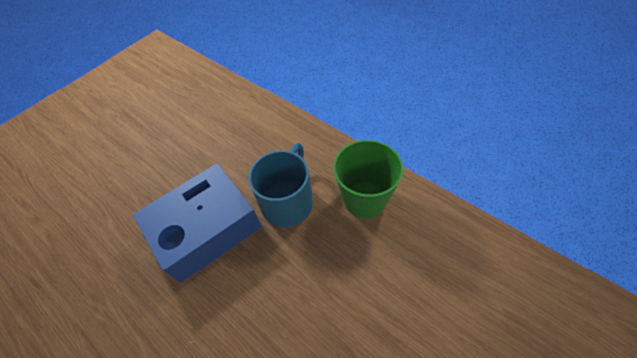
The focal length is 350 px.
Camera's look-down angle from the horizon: 56 deg
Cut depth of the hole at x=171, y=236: 2.0 centimeters
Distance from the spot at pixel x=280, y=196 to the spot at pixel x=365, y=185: 13.5 centimeters
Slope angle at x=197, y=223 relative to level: 0 deg
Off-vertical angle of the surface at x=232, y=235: 0 deg
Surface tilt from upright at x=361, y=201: 9 deg
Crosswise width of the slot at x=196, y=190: 1.6 centimeters
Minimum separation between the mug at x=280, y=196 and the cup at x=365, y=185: 3.6 centimeters
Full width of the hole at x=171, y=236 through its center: 3.6 centimeters
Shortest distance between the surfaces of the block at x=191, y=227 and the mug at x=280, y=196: 1.1 centimeters
